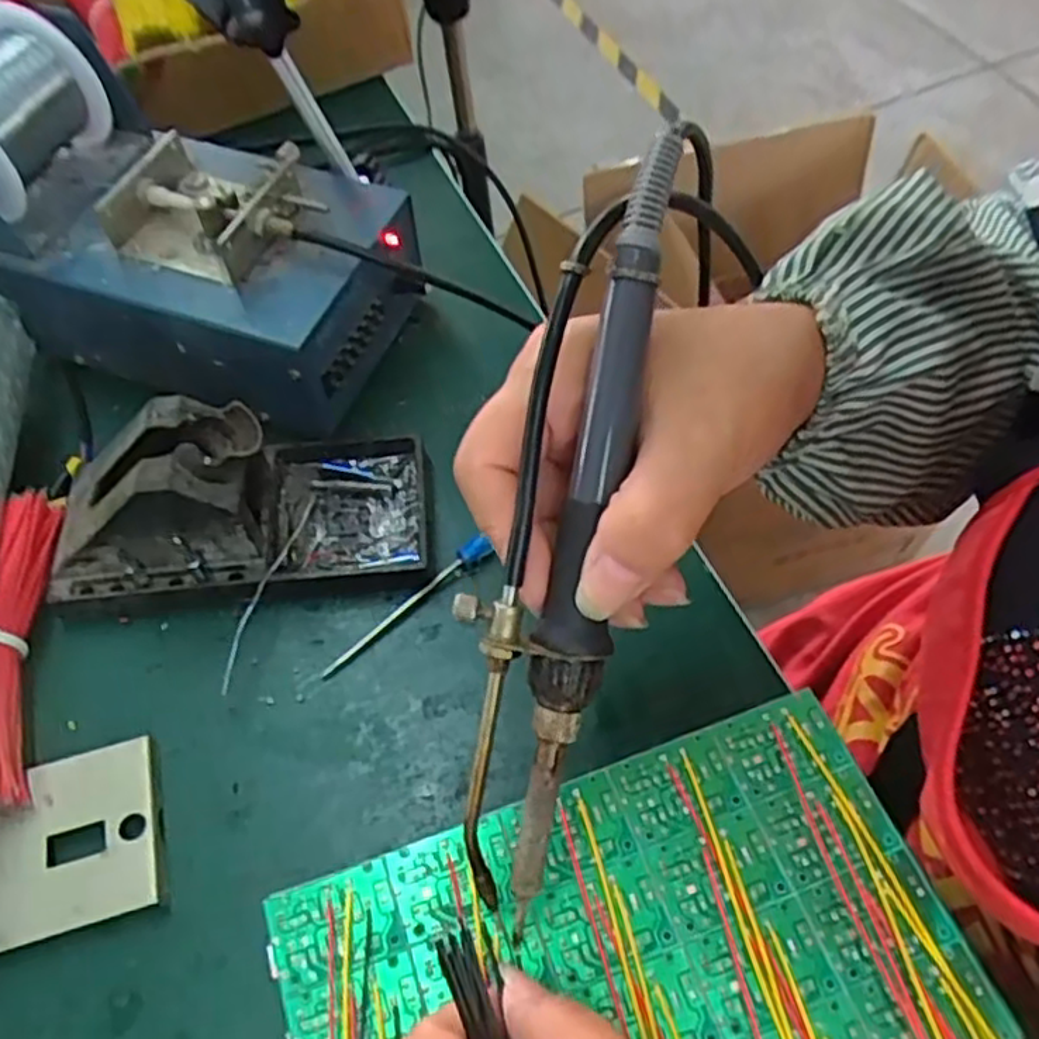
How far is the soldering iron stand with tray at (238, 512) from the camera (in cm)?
36.8
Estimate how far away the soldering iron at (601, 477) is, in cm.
22.0
